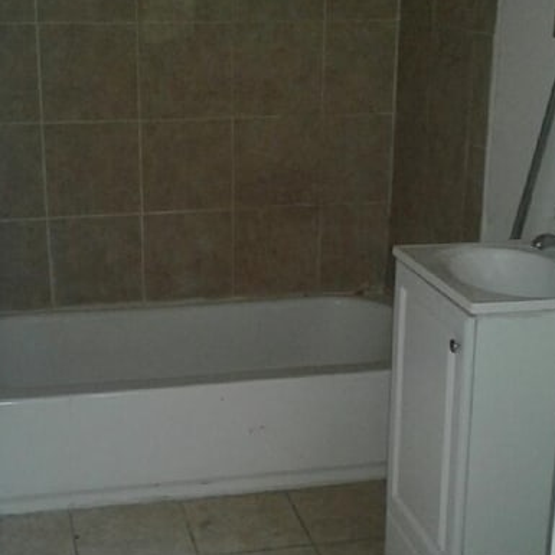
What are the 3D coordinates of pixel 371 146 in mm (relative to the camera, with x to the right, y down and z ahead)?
(340, -476, 3955)

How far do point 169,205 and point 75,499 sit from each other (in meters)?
1.15

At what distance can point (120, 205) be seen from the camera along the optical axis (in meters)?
3.80

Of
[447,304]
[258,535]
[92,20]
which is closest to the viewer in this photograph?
[447,304]

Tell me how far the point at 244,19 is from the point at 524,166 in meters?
1.23

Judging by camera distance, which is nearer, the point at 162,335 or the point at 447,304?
the point at 447,304

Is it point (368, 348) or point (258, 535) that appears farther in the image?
point (368, 348)

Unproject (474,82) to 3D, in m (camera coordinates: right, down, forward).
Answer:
(0.58, -0.57, 3.22)

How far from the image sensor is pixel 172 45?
12.1ft

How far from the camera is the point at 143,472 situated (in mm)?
3164

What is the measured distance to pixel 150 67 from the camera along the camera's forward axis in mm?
3688

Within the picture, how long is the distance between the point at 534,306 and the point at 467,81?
3.75 feet

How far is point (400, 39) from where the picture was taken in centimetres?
384

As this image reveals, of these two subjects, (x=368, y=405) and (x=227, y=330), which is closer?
(x=368, y=405)

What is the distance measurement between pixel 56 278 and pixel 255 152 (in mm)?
833

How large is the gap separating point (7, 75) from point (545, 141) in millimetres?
1783

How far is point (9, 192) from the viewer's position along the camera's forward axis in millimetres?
3693

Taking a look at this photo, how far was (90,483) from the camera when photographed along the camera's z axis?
314 cm

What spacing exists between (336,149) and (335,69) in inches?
11.1

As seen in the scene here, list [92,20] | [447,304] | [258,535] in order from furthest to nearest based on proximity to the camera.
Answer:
1. [92,20]
2. [258,535]
3. [447,304]

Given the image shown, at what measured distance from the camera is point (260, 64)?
3777 millimetres

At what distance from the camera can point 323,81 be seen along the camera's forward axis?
3.85m

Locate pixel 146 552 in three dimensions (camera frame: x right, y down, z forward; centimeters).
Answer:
(-35, 74, 292)
